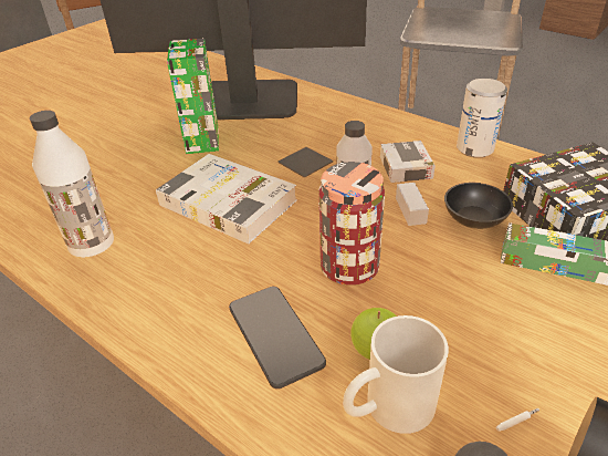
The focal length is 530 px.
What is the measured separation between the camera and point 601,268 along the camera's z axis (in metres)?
0.672

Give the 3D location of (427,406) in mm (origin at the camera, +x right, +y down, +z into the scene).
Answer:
(121, 174, 515)

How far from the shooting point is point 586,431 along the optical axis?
35.2 cm

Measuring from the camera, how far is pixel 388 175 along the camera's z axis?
0.895 meters

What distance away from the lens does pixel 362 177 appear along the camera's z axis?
636mm

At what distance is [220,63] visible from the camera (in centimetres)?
130.1

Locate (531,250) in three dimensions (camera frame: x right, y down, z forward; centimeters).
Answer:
(30.0, 3.0, 69.4)

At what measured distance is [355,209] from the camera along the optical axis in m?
0.618

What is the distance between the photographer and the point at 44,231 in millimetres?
816

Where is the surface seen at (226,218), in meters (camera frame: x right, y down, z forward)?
(-0.113, -0.013, 0.775)

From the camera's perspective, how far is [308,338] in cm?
62.8

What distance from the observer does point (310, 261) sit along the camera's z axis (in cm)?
74.2
